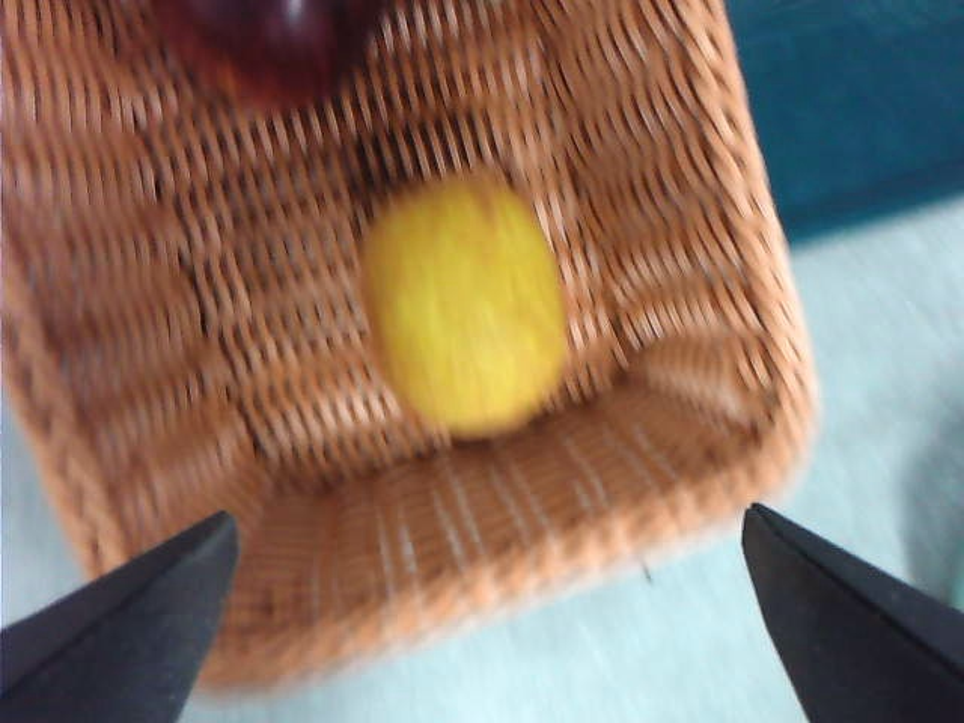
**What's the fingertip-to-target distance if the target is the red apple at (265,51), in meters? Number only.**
0.129

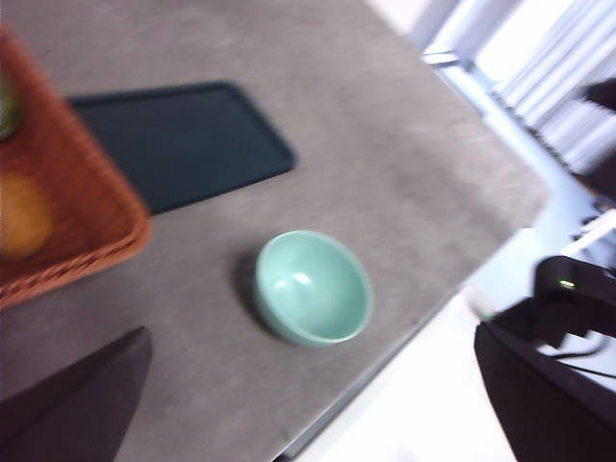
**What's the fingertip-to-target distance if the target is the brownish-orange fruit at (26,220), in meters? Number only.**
0.293

